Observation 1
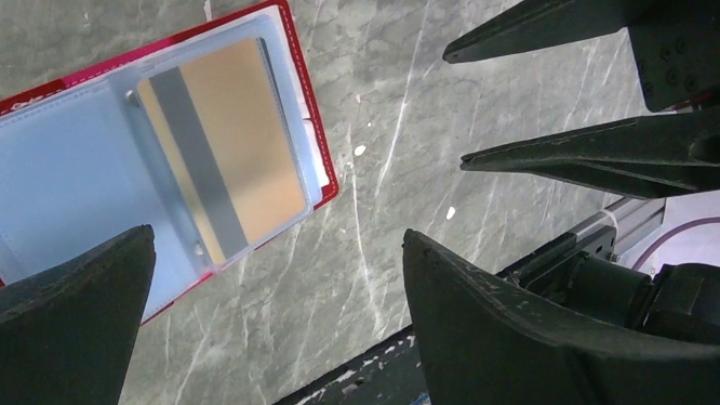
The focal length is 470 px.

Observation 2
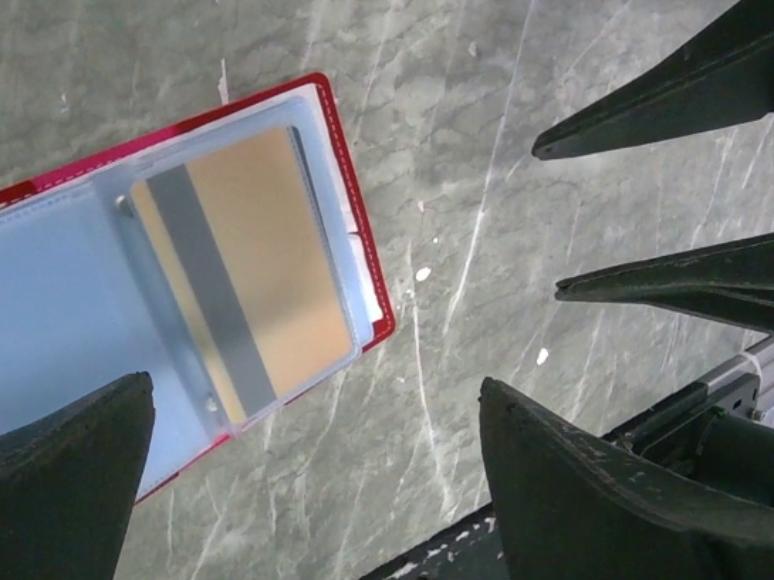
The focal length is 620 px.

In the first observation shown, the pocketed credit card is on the left.
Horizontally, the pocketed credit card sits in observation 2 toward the left.
